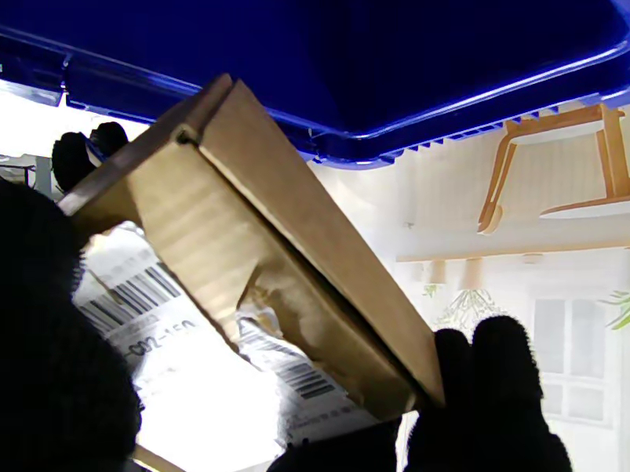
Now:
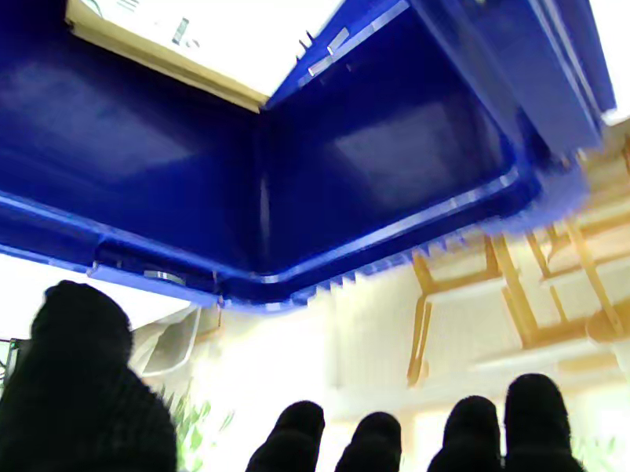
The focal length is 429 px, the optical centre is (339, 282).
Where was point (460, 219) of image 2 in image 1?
[558, 94]
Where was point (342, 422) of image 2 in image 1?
[410, 260]
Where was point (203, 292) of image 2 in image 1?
[301, 151]
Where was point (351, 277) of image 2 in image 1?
[439, 141]
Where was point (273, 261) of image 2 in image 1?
[365, 120]
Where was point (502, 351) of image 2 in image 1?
[582, 200]
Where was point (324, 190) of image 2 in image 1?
[419, 44]
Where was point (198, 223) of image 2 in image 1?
[296, 82]
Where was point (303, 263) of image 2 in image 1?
[394, 123]
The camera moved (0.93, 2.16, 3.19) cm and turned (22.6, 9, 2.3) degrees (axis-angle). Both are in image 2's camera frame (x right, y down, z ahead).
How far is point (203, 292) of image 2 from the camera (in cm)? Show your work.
Same point in image 1: (301, 151)
Lens distortion: small
Corrected for the turn = (301, 151) rotated by (-22.6, -9, -2.3) degrees = (232, 326)
Disparity in y = 326 - 292 = 34 px
Pixels from centre = 326 - 282 = 44 px
Depth = (focal length × move down - pixels from centre × move ahead) / disparity = (429 × 2.16 - 44 × 3.19) / 34 = (926.64 - 140.36) / 34 = 786.28 / 34 = 23.1 cm
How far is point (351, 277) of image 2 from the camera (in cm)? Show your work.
Same point in image 1: (439, 141)
Lens distortion: small
Corrected for the turn = (439, 141) rotated by (-22.6, -9, -2.3) degrees = (364, 314)
Disparity in y = 314 - 277 = 37 px
Pixels from centre = 314 - 282 = 32 px
Depth = (focal length × move down - pixels from centre × move ahead) / disparity = (429 × 2.16 - 32 × 3.19) / 37 = (926.64 - 102.08) / 37 = 824.56 / 37 = 22.3 cm
